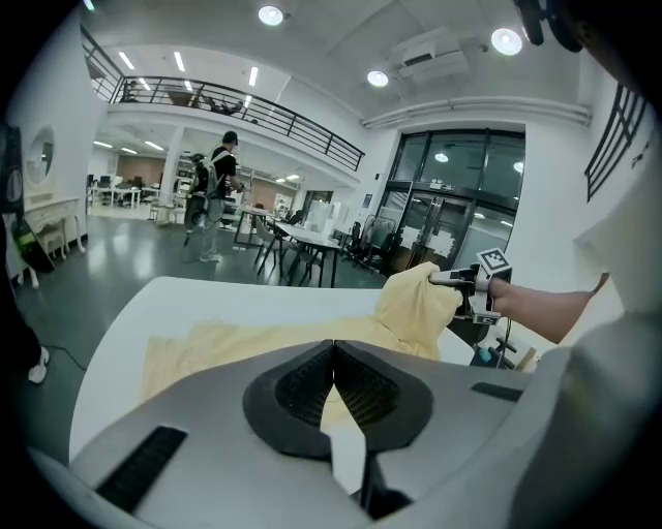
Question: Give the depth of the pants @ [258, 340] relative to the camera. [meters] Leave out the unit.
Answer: 0.32

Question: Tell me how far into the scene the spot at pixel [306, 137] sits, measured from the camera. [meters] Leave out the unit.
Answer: 3.89

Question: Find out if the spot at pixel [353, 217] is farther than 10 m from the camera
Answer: No

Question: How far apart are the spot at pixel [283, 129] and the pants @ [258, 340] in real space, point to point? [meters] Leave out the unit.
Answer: 5.19

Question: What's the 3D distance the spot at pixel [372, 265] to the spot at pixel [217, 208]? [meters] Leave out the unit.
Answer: 4.00

